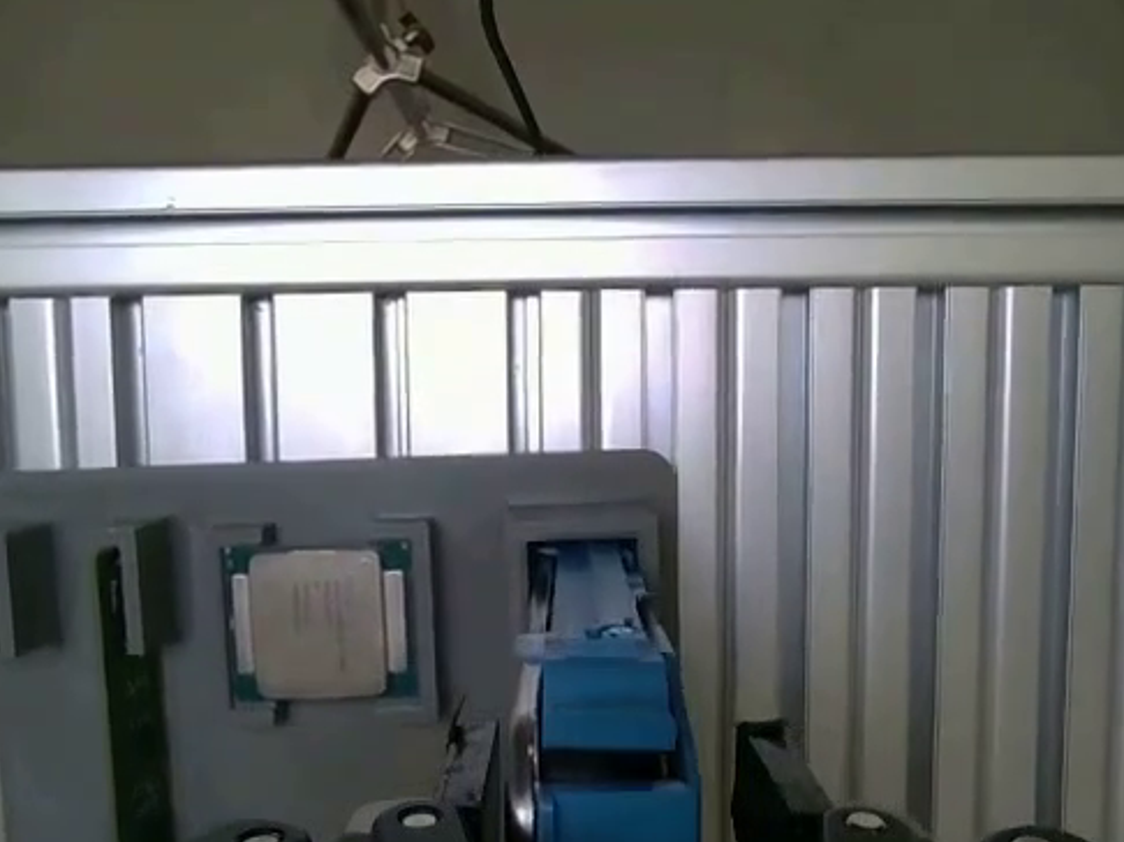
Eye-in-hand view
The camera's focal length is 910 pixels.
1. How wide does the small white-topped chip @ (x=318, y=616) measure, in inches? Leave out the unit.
1.5
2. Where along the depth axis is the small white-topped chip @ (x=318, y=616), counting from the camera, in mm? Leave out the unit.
251
